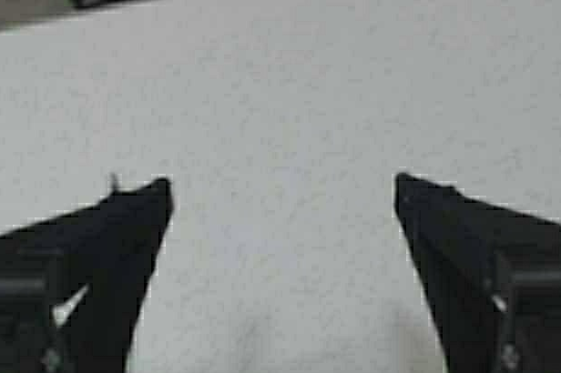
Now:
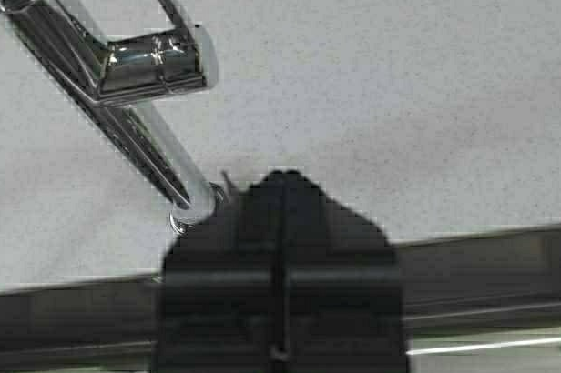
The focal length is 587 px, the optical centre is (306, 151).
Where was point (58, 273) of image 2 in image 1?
out of view
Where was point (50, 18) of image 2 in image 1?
out of view
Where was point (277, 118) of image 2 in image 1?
[214, 301]
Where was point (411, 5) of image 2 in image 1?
[375, 142]
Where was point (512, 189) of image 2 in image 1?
out of view
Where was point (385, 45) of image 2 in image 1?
[346, 198]
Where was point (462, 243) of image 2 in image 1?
out of view
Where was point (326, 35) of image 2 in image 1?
[273, 181]
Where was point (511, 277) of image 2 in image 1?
out of view
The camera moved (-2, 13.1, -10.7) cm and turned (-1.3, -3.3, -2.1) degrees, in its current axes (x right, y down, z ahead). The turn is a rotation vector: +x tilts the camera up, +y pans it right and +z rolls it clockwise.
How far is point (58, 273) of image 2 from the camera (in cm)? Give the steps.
In image 1: out of view, so can't triangulate
Estimated depth ≈ 50.9 cm
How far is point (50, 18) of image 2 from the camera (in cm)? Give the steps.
In image 1: out of view, so can't triangulate
Estimated depth ≈ 29.8 cm
